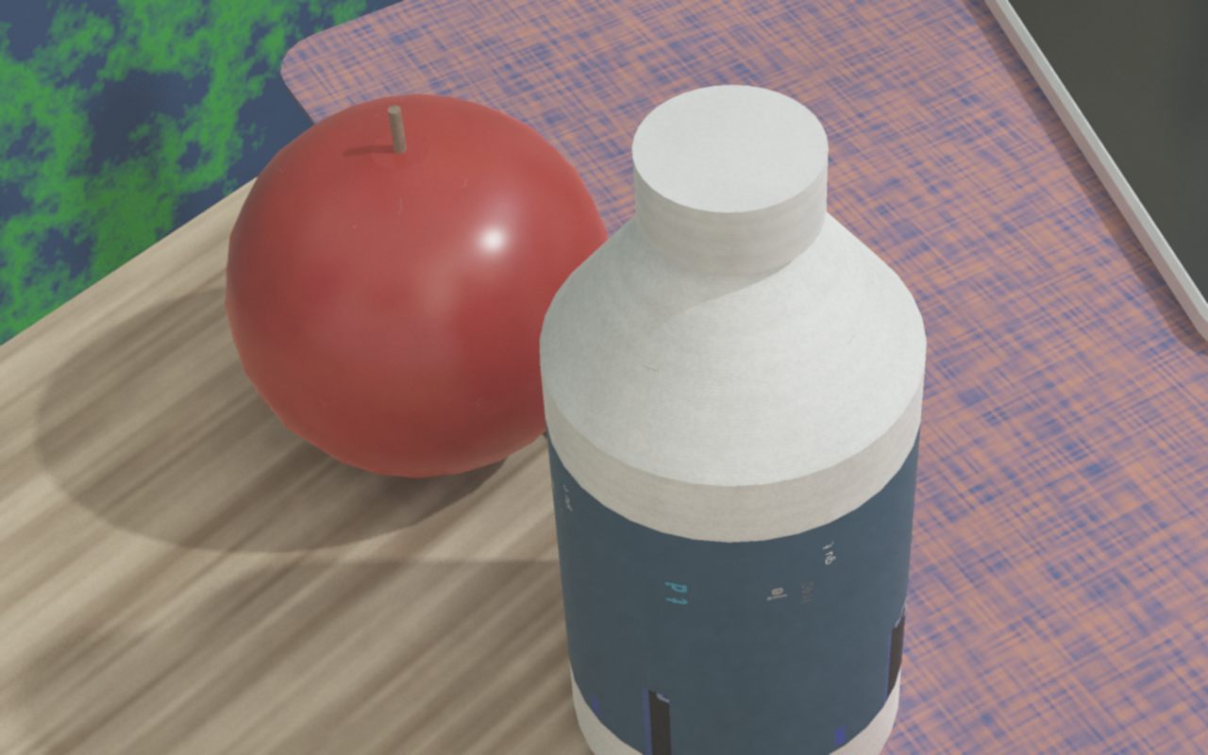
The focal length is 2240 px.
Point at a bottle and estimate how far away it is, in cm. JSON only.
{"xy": [733, 449], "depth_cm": 35.1}
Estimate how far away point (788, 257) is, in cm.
34.4
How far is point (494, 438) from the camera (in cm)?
45.3
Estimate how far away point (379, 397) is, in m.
0.44
